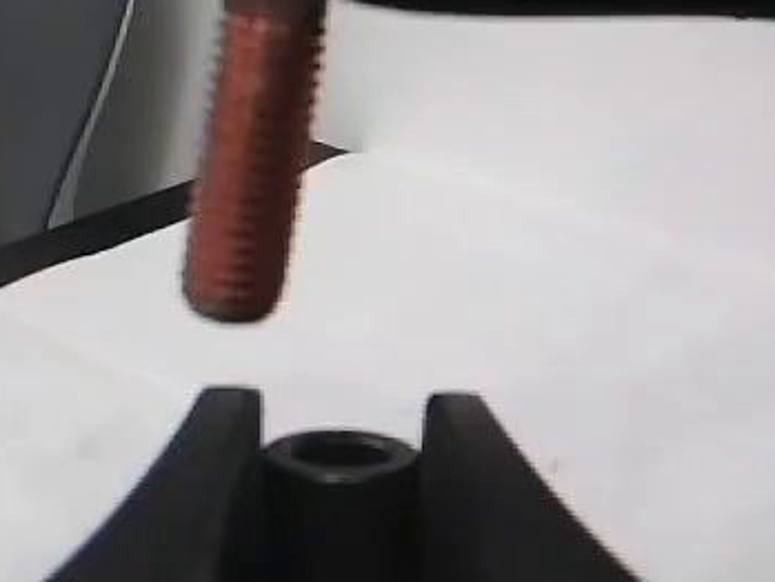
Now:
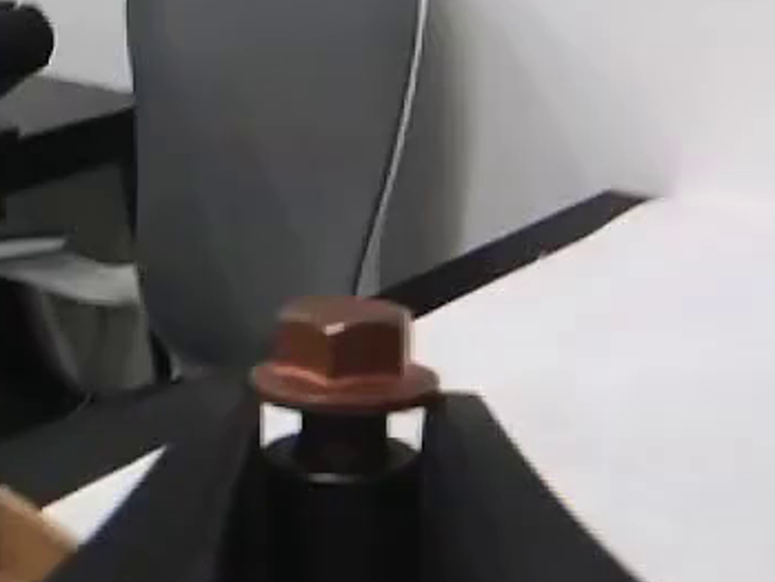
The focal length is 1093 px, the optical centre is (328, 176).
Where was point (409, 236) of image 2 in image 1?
[108, 167]
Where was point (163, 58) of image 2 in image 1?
out of view
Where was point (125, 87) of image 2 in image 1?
out of view
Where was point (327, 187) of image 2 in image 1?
[28, 109]
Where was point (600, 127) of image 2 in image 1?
hidden
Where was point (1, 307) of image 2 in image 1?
out of view
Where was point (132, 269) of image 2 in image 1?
out of view
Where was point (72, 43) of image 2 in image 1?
out of view
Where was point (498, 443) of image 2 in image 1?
on the gripper
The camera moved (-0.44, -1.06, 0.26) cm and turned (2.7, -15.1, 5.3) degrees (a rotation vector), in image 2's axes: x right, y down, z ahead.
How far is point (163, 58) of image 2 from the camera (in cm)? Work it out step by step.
In image 1: out of view, so can't triangulate
Estimated depth ~ 124.5 cm
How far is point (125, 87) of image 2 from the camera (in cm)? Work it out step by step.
In image 1: out of view, so can't triangulate
Estimated depth ~ 154.9 cm
